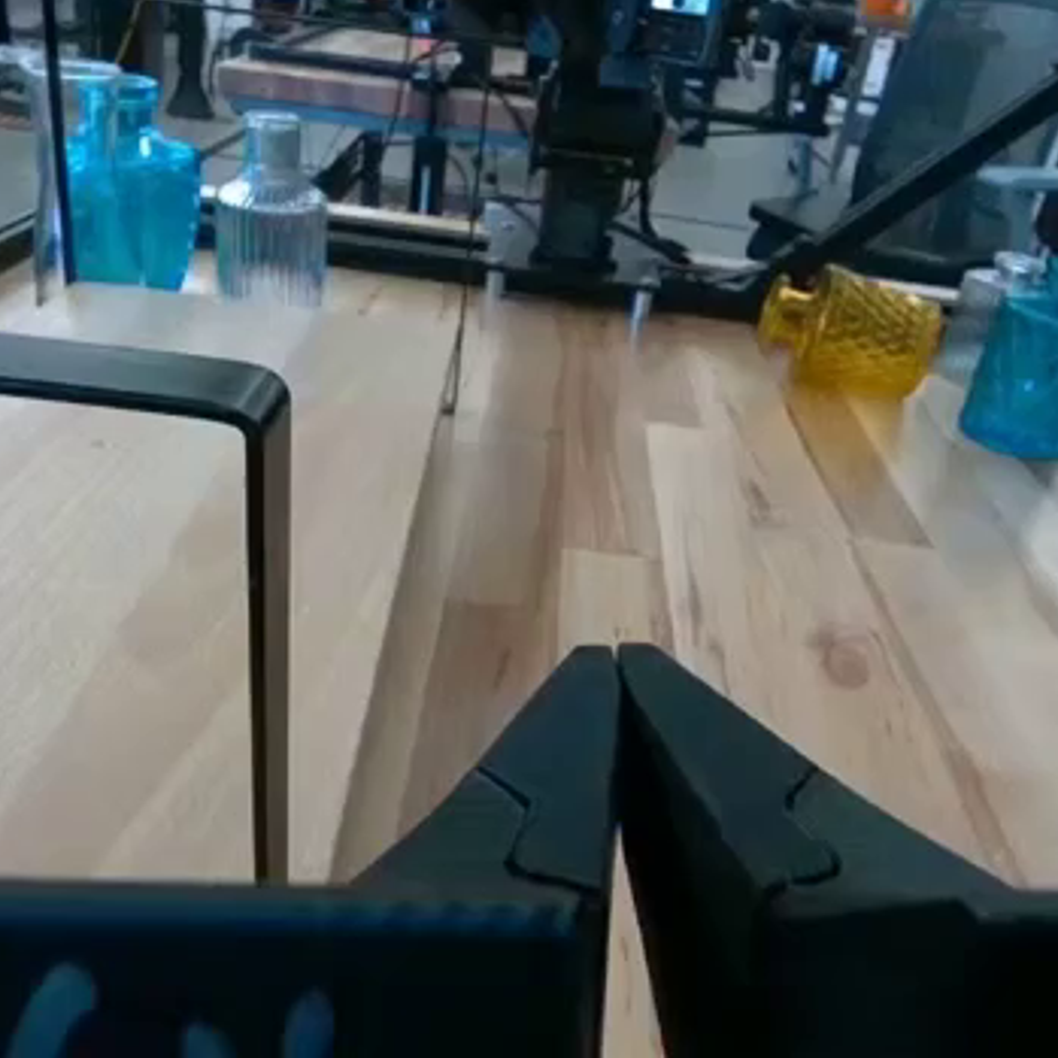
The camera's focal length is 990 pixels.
**Question:** Does the width of the yellow vase exceed 4.4 cm? Answer yes or no.
**Answer:** Yes

**Question:** How long is the yellow vase, as best you can tell? Tell me briefly.
**Answer:** 11 cm end to end.

**Question:** distance camera the yellow vase
Tell me briefly.
**Answer:** 61 cm or so.

